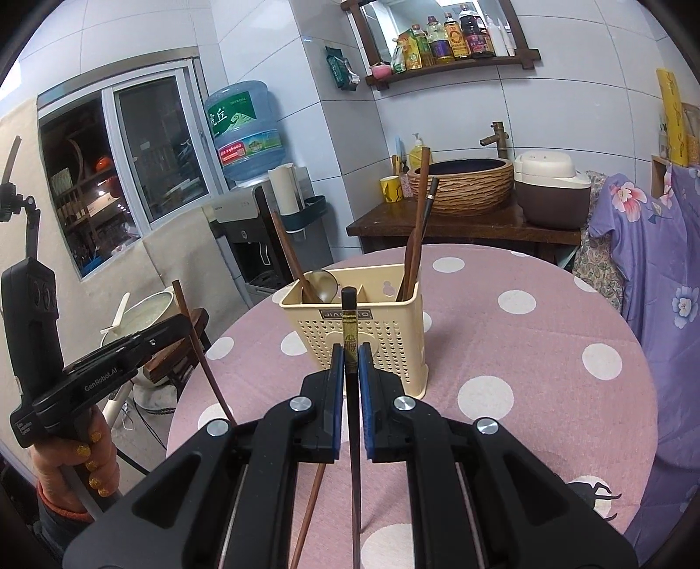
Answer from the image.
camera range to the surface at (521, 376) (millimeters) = 276
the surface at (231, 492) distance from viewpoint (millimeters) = 50
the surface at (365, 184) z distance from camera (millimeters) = 1055
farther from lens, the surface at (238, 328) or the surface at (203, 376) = surface at (238, 328)
